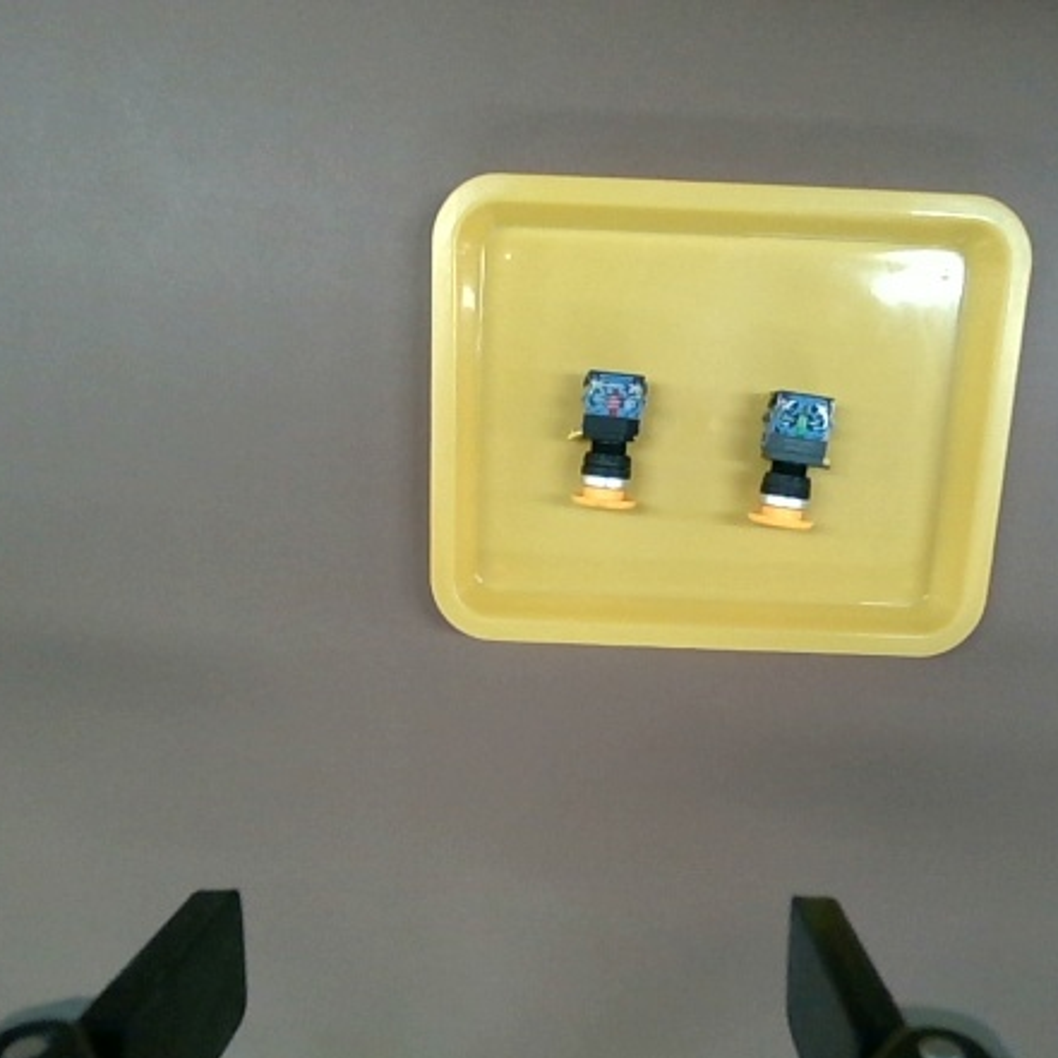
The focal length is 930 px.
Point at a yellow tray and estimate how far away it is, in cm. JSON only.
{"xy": [876, 301], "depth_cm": 54.3}
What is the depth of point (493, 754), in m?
0.604
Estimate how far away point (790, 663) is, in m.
0.590
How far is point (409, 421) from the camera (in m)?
0.559
